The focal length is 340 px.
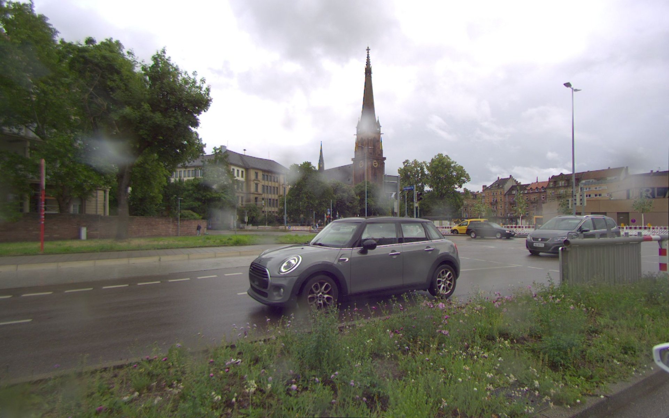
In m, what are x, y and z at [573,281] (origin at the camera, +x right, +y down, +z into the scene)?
(4.02, 1.14, 5.84)

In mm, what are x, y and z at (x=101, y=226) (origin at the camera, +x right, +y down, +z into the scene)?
(-23532, 1411, 34314)

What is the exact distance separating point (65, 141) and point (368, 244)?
30.5 meters

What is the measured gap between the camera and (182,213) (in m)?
47.2

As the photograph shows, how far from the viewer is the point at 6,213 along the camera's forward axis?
85.0 ft

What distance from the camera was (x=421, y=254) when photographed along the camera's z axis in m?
5.95

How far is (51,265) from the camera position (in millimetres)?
11202

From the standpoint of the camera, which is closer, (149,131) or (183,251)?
(183,251)

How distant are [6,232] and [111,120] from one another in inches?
772

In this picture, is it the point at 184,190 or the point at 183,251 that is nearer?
the point at 183,251

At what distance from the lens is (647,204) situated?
132ft

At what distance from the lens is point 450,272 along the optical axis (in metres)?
6.37

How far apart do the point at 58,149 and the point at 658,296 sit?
34682 millimetres

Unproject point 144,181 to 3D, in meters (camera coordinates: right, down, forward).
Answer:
(-19.68, -2.98, 35.04)

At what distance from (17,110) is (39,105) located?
210 centimetres

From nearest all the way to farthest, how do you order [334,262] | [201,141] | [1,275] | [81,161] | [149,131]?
[334,262]
[1,275]
[149,131]
[81,161]
[201,141]

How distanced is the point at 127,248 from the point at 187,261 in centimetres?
323

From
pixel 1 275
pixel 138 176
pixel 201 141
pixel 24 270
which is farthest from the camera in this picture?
pixel 201 141

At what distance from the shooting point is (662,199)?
4581 cm

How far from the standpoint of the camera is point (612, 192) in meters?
52.3

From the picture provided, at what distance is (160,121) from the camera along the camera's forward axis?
17.2 metres

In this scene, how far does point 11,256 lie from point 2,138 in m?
36.9

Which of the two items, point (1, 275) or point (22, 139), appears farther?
point (22, 139)
